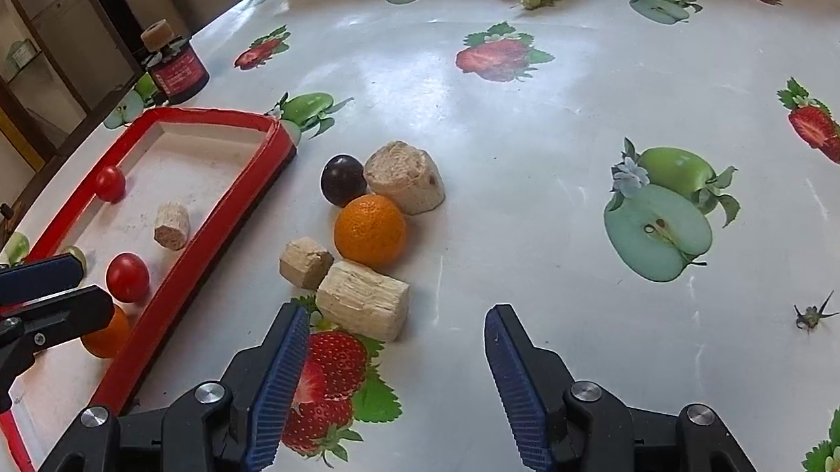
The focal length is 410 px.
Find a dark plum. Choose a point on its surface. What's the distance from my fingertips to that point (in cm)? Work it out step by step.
Where the fingertips would meet: at (397, 320), depth ≈ 12.9 cm
Dark plum: at (344, 179), depth ≈ 22.5 cm
Forward = object depth - fingertip depth = 22.5 - 12.9 = 9.6 cm
Right of the fingertips ≈ -2.9 cm
Down from the fingertips ≈ -5.1 cm
Distance = √(forward² + right² + down²) = √(9.6² + (-2.9)² + (-5.1)²) = 11.3 cm
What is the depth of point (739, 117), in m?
0.201
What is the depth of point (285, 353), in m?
0.097
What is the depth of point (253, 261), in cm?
23.2
